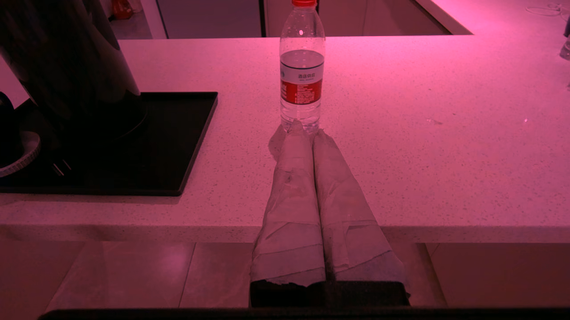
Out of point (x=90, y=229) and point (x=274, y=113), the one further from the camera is point (x=274, y=113).
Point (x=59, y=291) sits 1.098 metres from the camera.
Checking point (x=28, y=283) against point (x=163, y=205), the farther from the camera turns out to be point (x=28, y=283).
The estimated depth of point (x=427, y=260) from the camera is 1.146 metres.
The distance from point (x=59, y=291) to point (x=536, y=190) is 1.495 metres.
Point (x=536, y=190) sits 0.383 metres from the camera.
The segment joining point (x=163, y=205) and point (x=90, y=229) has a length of 0.094 metres.
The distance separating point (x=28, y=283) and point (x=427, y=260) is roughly 1.472 metres.
